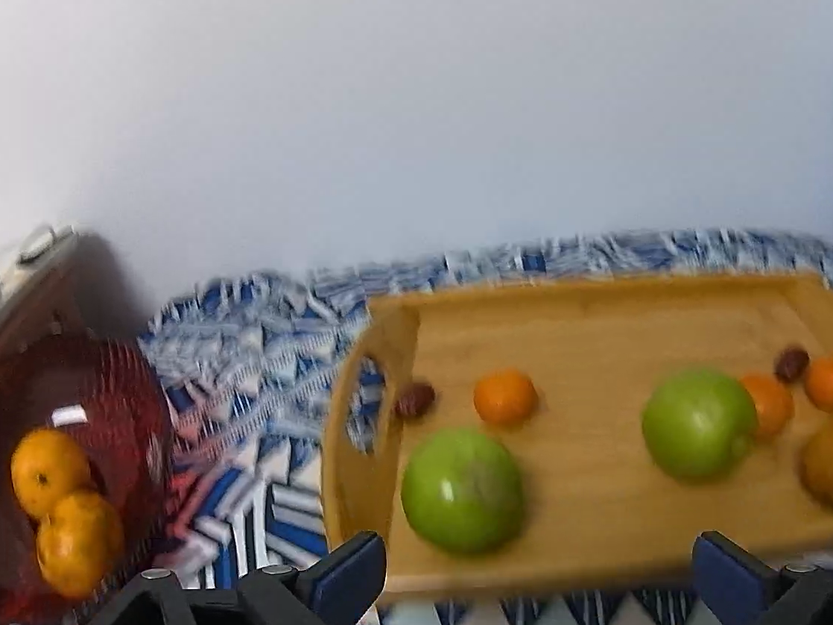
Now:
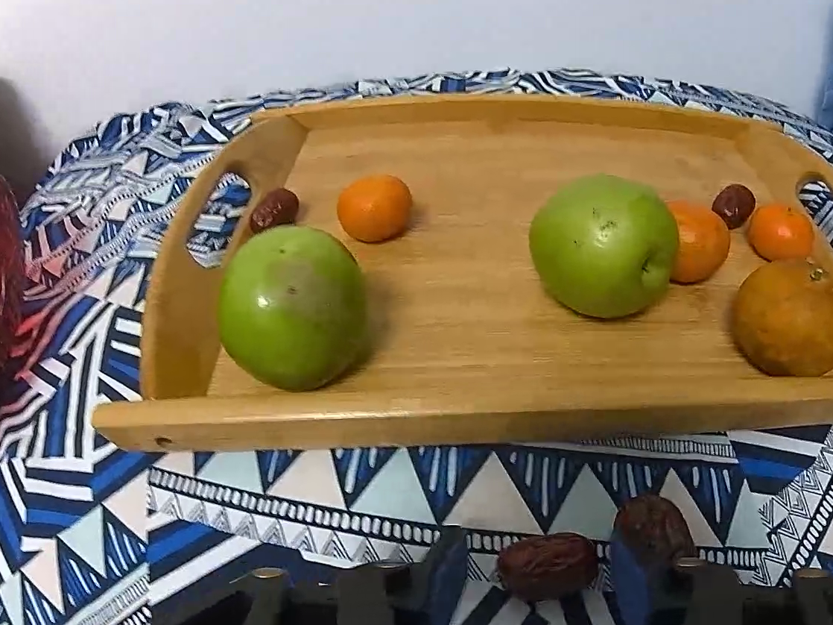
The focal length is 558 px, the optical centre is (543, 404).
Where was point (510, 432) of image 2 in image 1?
[640, 576]
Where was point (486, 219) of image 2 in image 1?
[595, 401]
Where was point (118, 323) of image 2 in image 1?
[274, 492]
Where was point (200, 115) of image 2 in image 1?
[303, 290]
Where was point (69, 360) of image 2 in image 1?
[229, 521]
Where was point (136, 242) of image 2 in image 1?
[276, 418]
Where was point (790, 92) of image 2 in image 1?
[824, 217]
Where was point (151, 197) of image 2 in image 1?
[277, 374]
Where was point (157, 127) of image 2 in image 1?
[259, 297]
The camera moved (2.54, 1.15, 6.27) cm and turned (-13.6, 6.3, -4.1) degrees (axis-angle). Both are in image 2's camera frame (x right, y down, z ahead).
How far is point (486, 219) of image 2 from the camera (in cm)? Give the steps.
Same point in image 1: (595, 401)
Lens distortion: small
With the camera's turn undone = (595, 401) rotated by (13.6, -6.3, 4.1) degrees = (539, 268)
Parallax in x = 539 - 486 = 53 px
Pixels from centre = 539 - 543 = -4 px
Depth = (focal length * move right - pixels from centre * move ahead) / parallax = (558 * 2.54 - (-4) * 6.27) / 53 = (1417.32 - (-25.08)) / 53 = 1442.4 / 53 = 27.2 cm
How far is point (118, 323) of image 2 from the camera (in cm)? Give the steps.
Same point in image 1: (274, 492)
Lens distortion: too large to triangulate
Depth by eye ≈ 22.5 cm
